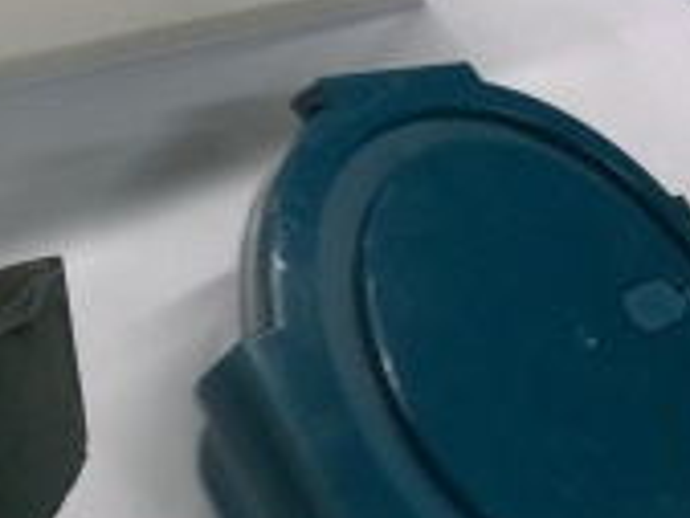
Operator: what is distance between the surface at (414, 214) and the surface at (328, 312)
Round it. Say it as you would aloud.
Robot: four centimetres
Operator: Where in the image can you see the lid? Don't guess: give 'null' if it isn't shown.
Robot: (516, 397)
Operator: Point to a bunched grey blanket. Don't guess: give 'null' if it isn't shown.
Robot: null
